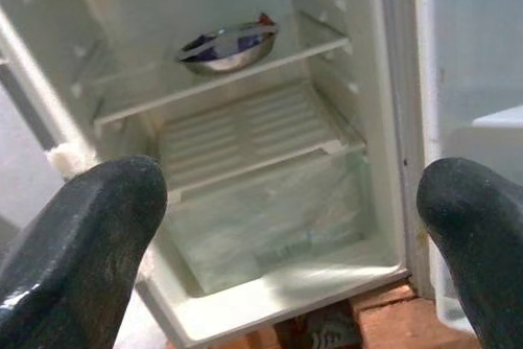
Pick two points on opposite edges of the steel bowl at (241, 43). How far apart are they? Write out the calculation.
Physical span ≈ 14.3 cm
Endpoints: (184, 65), (277, 31)
Span in pixels = √((277 − 184)² + (65 − 31)²) = 99 px
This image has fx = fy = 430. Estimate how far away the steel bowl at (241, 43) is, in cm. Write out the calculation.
Distance from the camera = focal length × physical span / span in pixels = 430 × 14.3 / 99 = 62.1 cm
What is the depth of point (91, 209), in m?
0.069
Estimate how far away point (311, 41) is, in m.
0.704
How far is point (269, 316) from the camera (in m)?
0.746
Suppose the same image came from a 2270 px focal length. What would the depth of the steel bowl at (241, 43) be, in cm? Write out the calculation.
Distance from the camera = focal length × physical span / span in pixels = 2270 × 14.3 / 99 = 327.9 cm
